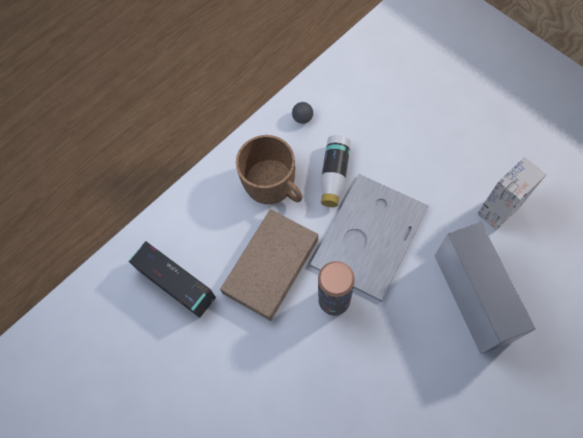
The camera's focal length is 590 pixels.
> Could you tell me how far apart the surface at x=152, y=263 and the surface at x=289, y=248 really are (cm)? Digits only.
22.2
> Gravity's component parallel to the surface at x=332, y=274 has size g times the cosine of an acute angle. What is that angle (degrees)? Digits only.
90
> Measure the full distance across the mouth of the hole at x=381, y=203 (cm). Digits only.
2.0
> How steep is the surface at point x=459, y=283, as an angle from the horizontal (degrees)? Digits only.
90
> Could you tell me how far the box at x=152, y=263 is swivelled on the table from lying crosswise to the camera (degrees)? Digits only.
37
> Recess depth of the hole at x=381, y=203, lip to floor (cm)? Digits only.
0.4
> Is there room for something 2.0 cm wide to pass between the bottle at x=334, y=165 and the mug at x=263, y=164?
yes
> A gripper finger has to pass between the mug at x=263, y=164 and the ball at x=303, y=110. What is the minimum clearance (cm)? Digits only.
7.5
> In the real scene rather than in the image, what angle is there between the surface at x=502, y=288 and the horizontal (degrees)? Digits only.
0
